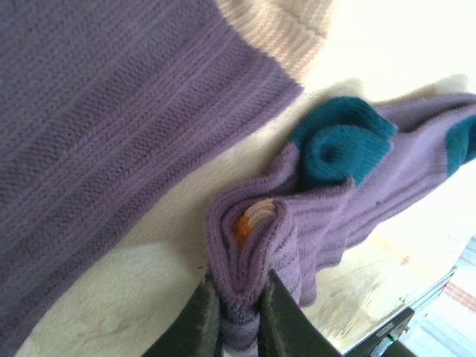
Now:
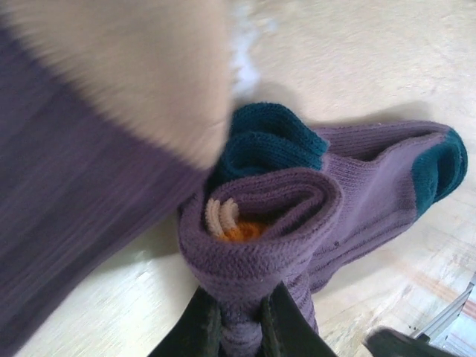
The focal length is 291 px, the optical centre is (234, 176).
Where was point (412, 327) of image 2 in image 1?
[401, 299]
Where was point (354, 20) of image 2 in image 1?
out of view
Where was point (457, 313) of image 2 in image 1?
[438, 293]
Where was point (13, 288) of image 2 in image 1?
[131, 177]
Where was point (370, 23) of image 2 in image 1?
out of view
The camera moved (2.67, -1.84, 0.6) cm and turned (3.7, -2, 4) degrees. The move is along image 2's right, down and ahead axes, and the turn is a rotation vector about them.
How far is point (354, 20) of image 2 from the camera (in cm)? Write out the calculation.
In image 1: out of view, so can't triangulate
Estimated depth ≈ 11.1 cm
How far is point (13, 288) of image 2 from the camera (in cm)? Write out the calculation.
In image 1: (131, 177)
Lens distortion: small
With the camera's turn undone = (131, 177) rotated by (-3.7, 2, -4) degrees = (143, 202)
Disparity in x = 143 − 13 = 130 px
Pixels from centre = 143 − 234 = -91 px
Depth = (focal length × move right − pixels from centre × move ahead) / disparity = (291 × 2.67 − (-91) × 0.6) / 130 = (776.97 − (-54.6)) / 130 = 831.57 / 130 = 6.4 cm
